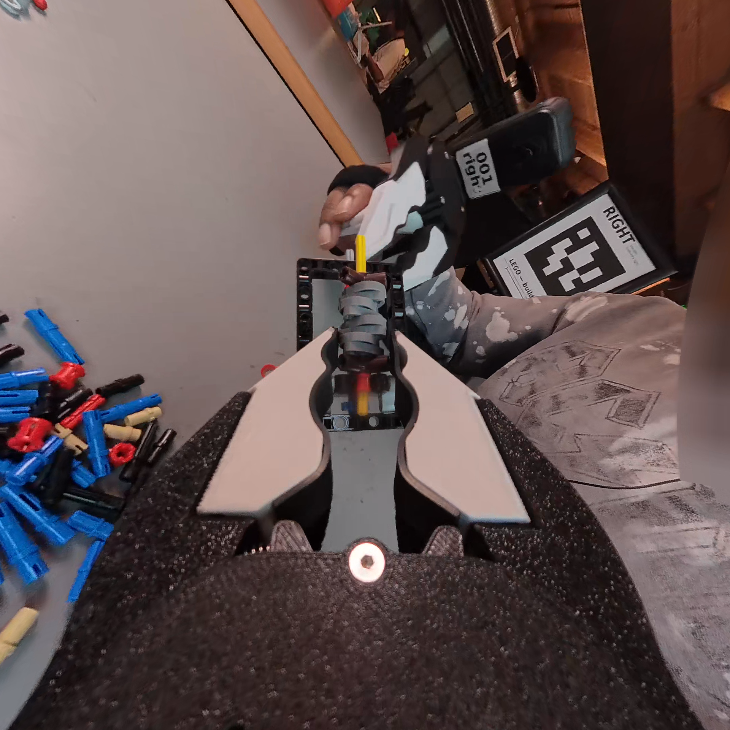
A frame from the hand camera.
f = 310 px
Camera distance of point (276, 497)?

2.6in.

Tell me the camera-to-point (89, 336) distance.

5.0in.

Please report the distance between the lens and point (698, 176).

127.7in.

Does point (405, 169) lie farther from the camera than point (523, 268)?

Nope.

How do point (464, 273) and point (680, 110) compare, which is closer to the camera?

Point (464, 273).

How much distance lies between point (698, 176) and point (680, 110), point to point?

30.5in.

